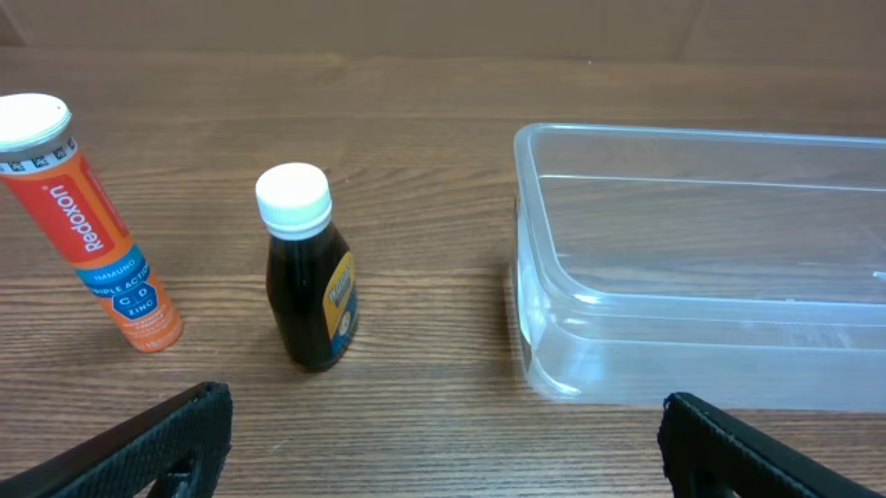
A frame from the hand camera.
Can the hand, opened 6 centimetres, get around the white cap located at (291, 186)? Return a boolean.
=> True
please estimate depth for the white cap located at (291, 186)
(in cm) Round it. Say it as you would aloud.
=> Eighteen centimetres.
